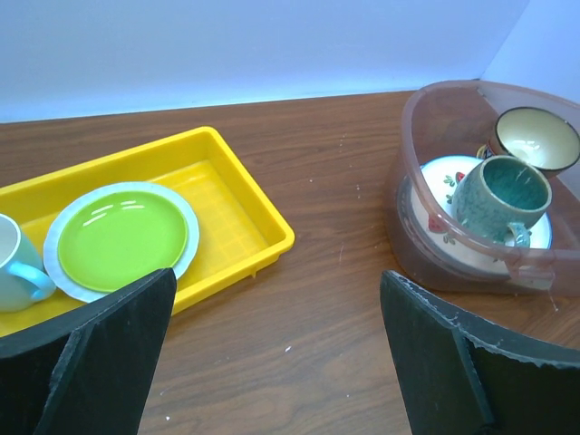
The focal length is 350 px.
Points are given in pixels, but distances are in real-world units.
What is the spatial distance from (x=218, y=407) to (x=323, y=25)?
0.638 meters

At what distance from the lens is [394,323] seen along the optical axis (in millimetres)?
128

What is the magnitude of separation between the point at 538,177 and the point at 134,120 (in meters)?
0.632

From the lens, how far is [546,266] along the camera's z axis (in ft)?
1.240

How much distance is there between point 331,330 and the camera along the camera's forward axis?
45.7cm

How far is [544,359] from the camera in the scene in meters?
0.059

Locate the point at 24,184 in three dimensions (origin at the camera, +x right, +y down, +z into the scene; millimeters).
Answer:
(-340, -45, 437)

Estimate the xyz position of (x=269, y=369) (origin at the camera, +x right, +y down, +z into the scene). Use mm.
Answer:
(-31, 177, 418)

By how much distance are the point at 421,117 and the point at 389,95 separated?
24.6 cm

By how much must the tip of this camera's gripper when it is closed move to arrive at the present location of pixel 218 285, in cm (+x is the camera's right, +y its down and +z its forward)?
(-8.7, 5.7, 29.1)

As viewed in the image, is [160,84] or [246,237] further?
[160,84]

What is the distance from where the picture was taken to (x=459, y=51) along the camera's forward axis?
2.652 feet

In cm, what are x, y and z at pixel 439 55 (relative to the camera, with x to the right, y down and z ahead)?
(32.8, -37.7, 80.1)

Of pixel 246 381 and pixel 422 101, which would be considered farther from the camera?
pixel 422 101

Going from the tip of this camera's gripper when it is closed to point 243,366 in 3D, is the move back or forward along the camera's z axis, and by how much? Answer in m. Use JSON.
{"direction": "forward", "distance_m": 0.267}

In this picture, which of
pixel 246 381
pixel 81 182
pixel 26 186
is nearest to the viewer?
pixel 246 381

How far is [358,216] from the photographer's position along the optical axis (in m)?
0.573

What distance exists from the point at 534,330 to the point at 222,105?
638 mm

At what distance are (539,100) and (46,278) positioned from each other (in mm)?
746

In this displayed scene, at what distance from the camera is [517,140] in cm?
59.1

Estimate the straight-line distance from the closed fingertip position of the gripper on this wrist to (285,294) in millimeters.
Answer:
336

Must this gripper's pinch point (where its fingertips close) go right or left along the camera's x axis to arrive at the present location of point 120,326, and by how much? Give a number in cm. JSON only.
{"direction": "left", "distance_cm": 4.2}

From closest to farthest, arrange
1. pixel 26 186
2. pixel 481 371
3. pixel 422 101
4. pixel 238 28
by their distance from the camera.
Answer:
pixel 481 371 → pixel 26 186 → pixel 422 101 → pixel 238 28

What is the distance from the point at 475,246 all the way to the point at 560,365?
35.5cm

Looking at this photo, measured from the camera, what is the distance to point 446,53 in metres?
0.803

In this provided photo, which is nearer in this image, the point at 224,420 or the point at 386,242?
the point at 224,420

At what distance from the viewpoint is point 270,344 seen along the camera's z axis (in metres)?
0.435
